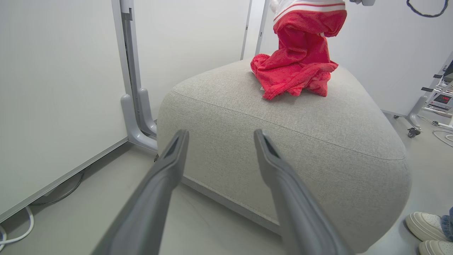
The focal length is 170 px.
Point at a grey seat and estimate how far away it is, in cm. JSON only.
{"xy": [318, 141], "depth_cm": 29.6}
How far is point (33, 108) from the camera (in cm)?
36.5
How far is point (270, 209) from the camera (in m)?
0.37
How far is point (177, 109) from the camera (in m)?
0.41
